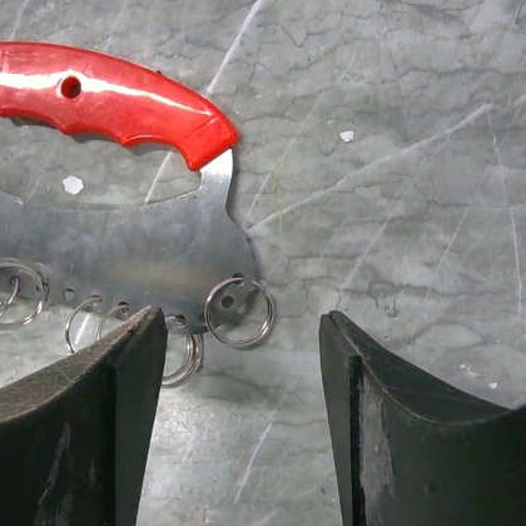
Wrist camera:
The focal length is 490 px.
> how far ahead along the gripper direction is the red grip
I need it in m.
0.072 m
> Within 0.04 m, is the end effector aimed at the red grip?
no
